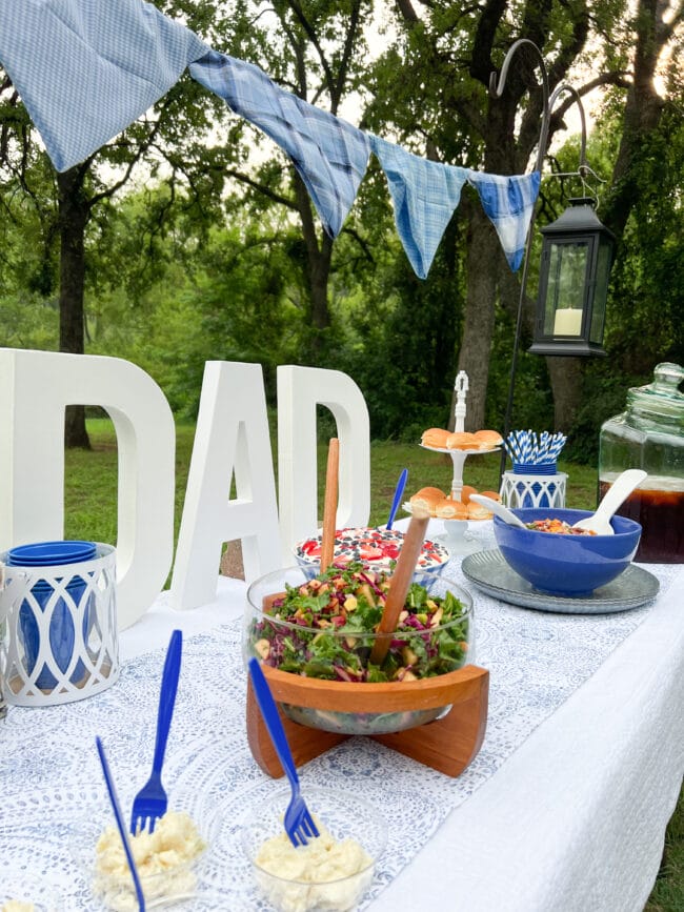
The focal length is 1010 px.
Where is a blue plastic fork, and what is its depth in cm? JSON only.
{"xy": [154, 786], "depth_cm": 91.1}
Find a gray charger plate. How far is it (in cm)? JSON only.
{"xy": [530, 596], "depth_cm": 152.0}
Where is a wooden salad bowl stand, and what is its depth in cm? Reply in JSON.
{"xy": [374, 698], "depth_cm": 98.6}
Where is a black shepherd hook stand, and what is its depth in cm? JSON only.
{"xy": [540, 161], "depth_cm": 252.0}
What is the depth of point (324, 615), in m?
1.060
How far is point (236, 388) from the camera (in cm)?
157.8
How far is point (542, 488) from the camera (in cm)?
203.8
